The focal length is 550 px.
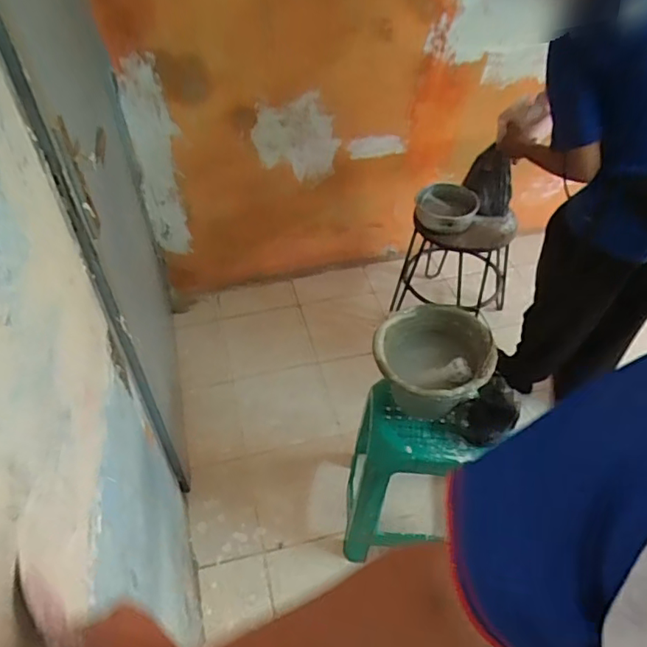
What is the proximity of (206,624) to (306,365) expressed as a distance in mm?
915

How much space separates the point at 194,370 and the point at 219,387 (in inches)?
4.40

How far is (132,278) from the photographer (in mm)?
2030

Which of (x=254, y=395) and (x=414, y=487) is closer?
(x=414, y=487)

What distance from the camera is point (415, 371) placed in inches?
48.63

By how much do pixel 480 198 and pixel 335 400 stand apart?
32.19 inches

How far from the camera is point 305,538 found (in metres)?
1.562

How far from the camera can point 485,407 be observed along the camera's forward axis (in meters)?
1.154

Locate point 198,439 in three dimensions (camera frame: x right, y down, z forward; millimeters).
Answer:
(-378, 351, 1672)

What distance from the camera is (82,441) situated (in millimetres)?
760

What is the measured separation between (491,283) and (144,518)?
156.5cm

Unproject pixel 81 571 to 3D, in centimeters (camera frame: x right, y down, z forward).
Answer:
(-29.1, 29.8, 66.3)

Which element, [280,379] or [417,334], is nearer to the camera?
[417,334]

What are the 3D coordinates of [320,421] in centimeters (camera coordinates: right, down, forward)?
(-0.8, 31.5, 178.5)

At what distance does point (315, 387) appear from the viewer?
75.10 inches

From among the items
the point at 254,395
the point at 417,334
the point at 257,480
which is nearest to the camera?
the point at 417,334

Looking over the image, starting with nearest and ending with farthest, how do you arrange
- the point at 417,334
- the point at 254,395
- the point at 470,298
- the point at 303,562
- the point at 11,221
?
the point at 11,221
the point at 417,334
the point at 303,562
the point at 254,395
the point at 470,298

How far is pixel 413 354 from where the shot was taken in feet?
4.033

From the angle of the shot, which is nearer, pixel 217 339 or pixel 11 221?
pixel 11 221

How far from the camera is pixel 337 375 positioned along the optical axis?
6.467 feet

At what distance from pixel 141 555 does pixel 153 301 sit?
4.250 feet

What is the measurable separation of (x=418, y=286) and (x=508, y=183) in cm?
60.7

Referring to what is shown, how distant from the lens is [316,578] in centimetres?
142.5
